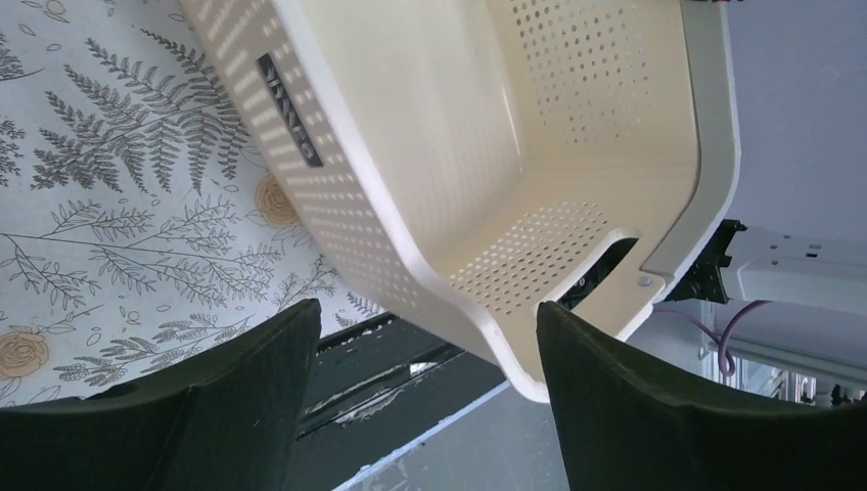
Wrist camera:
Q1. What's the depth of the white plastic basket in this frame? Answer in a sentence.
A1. The camera depth at the white plastic basket is 16.2 inches.

